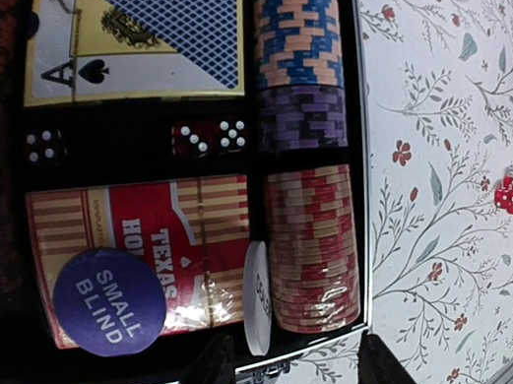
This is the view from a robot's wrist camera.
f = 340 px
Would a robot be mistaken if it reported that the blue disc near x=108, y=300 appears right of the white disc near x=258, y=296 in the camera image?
yes
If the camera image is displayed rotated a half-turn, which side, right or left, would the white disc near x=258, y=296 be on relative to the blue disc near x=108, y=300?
left
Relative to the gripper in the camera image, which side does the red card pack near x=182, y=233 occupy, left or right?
left
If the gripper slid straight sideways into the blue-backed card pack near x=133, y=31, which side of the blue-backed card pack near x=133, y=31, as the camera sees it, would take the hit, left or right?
right
